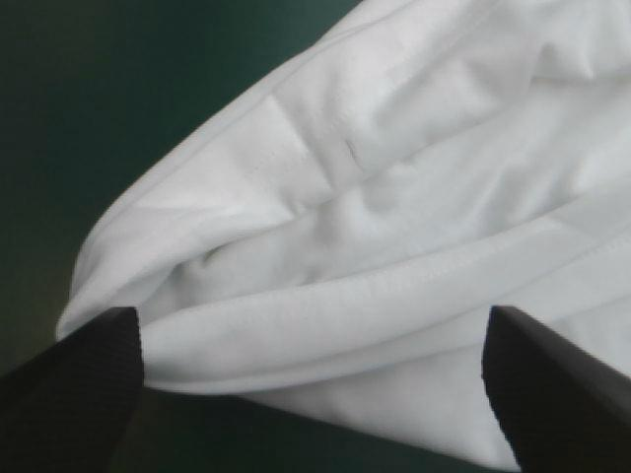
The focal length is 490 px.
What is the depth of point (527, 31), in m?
0.164
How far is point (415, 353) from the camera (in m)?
0.157
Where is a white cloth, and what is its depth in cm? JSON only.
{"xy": [426, 171], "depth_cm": 16.1}
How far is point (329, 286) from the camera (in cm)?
15.4
